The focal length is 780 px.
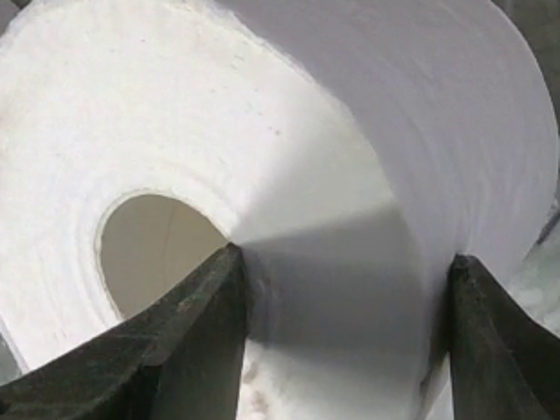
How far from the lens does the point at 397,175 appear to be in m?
0.128

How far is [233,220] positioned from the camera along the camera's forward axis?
145mm

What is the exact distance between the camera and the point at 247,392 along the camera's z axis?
15.6cm

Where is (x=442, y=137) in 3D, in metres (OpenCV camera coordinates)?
(0.031, -0.014, 0.145)

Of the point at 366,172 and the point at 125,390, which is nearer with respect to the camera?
the point at 125,390

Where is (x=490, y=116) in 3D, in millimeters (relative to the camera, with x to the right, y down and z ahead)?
(47, -21, 170)

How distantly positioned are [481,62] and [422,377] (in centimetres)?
8.0

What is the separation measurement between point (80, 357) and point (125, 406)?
0.017m

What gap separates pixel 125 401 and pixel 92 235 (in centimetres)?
8.4

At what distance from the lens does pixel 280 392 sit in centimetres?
15.2

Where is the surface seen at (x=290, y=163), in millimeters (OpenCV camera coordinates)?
(2, -8, 134)

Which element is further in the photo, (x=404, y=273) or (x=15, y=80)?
(x=15, y=80)

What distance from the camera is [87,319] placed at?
6.74 inches

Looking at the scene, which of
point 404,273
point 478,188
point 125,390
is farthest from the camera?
point 478,188

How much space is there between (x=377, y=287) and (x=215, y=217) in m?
0.033

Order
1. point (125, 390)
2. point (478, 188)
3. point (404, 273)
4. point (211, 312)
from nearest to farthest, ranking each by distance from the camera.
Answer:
point (125, 390), point (211, 312), point (404, 273), point (478, 188)

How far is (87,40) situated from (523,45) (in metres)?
0.119

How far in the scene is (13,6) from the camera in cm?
37.1

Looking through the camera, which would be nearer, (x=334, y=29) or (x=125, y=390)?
(x=125, y=390)

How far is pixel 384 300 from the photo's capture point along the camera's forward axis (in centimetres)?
13.5

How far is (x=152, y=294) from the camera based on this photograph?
172 mm

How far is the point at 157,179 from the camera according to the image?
0.149 m
